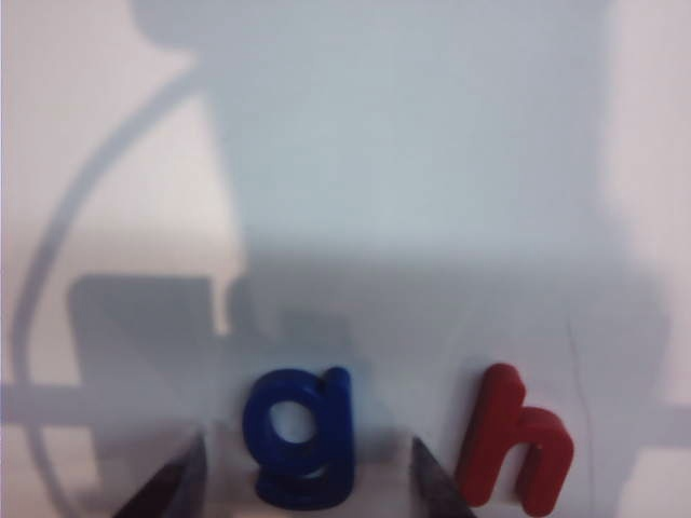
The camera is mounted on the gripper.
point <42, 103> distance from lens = 8.6 cm
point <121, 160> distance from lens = 8.9 cm
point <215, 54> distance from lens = 8.3 cm
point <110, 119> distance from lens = 8.7 cm
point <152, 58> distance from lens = 8.3 cm
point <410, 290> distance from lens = 9.5 cm
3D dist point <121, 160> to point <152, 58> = 1.9 cm
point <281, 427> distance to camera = 10.4 cm
